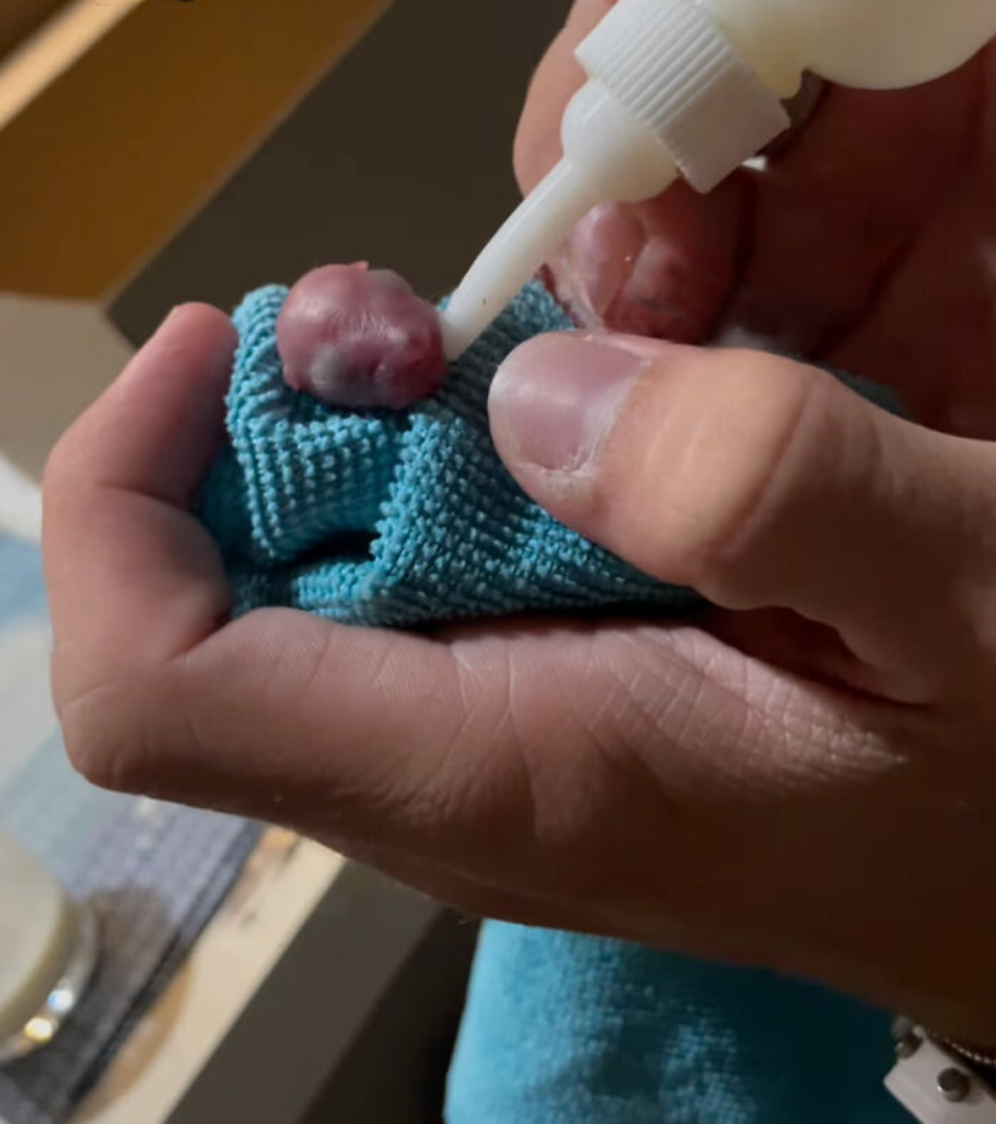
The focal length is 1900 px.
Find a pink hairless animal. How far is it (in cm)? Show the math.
Position in the image: (360, 339)
Endpoints: (281, 312), (446, 369)
Span in pixels = sqrt((446 - 281)^2 + (369 - 312)^2) = 175 px
Real span ≈ 1.9 cm
Distance = focal length * real span / span in pixels = 1900 * 1.9 / 175 = 20.6 cm
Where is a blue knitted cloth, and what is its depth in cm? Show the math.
Position in the image: (396, 498)
Endpoints: (229, 447), (690, 596)
Span in pixels = sqrt((690 - 229)^2 + (596 - 447)^2) = 484 px
Real span ≈ 5.4 cm
Distance = focal length * real span / span in pixels = 1900 * 5.4 / 484 = 21.2 cm
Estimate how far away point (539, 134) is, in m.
0.252
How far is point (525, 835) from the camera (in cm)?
21.9
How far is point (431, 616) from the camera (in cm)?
21.8
